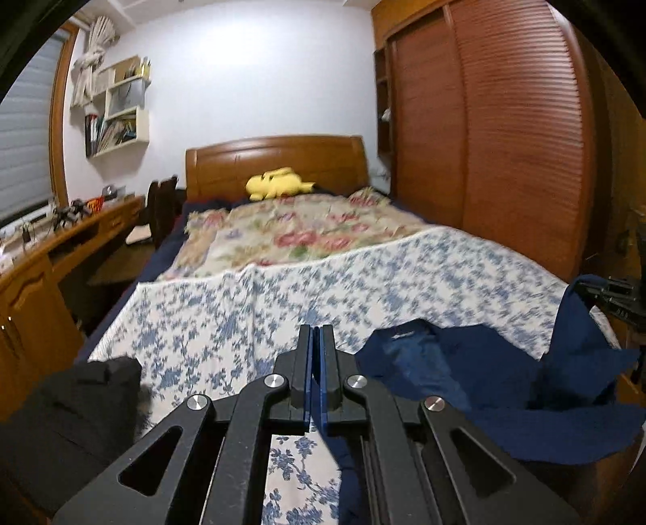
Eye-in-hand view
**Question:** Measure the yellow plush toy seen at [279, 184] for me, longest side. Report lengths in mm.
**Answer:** 379 mm

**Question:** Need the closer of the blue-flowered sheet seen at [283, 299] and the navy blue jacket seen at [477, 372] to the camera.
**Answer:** the navy blue jacket

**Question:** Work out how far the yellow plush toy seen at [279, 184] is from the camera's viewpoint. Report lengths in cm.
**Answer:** 156.7 cm

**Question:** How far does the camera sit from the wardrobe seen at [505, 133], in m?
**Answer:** 0.688 m

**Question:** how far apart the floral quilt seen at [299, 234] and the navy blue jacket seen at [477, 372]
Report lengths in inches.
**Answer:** 34.7 in

